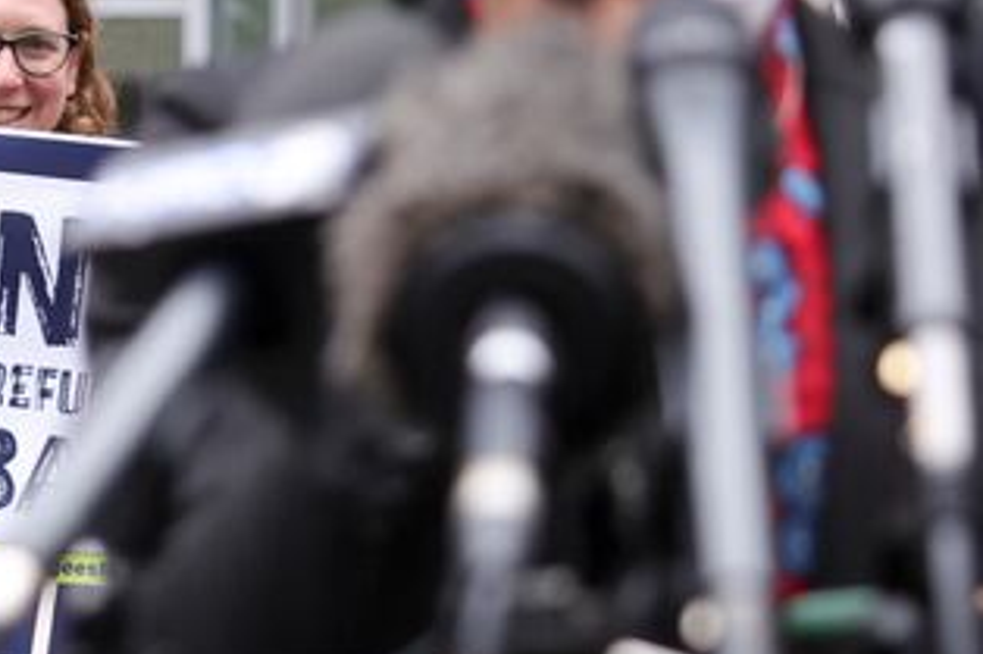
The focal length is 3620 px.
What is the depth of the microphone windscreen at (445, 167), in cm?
178.3
